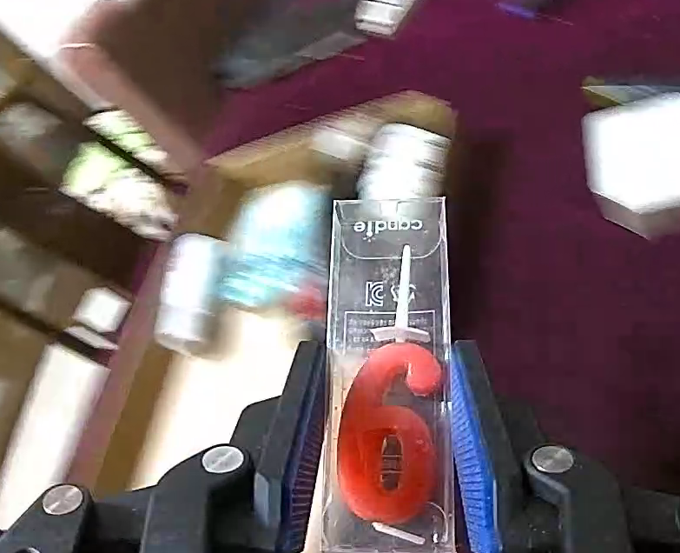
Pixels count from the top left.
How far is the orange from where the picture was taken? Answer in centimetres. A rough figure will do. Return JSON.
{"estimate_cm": null}

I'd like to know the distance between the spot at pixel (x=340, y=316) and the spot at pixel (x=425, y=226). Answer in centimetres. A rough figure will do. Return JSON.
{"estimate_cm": 3}

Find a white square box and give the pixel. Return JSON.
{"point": [662, 159]}

